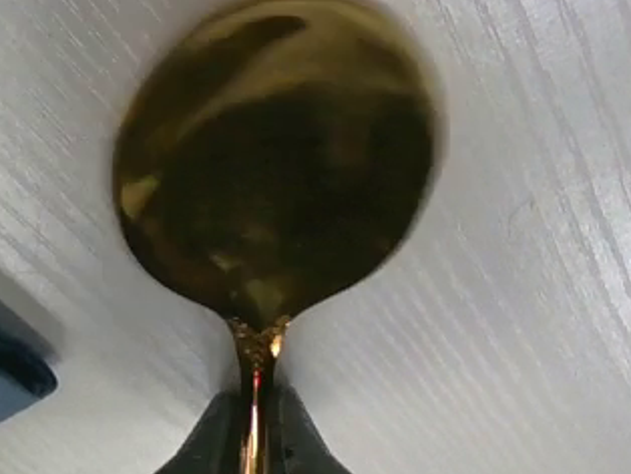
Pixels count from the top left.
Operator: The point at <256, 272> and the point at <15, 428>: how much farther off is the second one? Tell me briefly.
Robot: 2.2 cm, approximately.
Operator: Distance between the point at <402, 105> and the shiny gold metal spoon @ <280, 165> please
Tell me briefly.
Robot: It's about 1.8 cm.
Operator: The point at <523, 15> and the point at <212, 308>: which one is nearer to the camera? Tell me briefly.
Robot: I'd say the point at <523, 15>.
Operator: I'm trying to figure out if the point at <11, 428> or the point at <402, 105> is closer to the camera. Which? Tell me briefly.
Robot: Going with the point at <402, 105>.
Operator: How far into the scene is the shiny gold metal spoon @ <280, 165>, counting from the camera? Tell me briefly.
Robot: 10.7 cm, roughly.
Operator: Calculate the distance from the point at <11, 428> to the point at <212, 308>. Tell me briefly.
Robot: 4.9 cm
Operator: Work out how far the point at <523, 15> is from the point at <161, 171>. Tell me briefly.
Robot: Around 5.1 cm, point to point.
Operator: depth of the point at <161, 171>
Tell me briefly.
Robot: Close to 10.7 cm.
